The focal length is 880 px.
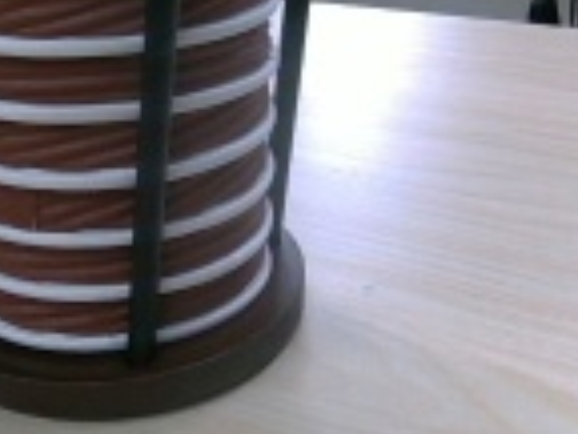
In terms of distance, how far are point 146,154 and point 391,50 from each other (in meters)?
0.314

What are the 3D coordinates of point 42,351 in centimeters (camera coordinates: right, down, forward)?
(-6.0, 3.3, 20.6)

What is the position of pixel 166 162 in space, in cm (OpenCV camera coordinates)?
(-2.6, -1.1, 18.1)

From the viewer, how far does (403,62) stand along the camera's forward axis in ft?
1.485

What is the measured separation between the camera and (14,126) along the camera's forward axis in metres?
0.181

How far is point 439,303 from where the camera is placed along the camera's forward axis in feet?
0.833

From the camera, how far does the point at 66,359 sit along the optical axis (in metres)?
0.204

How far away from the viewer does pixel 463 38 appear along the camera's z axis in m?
0.493

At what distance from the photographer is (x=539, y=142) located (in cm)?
36.0

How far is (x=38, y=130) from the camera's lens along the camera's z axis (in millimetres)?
180

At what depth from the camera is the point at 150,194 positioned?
0.182m

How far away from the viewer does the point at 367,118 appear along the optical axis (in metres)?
0.383

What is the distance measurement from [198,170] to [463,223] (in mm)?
132

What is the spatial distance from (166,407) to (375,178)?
0.486 feet

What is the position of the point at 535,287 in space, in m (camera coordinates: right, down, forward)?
(0.070, 0.020, 0.263)

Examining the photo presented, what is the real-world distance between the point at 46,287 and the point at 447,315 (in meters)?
0.112
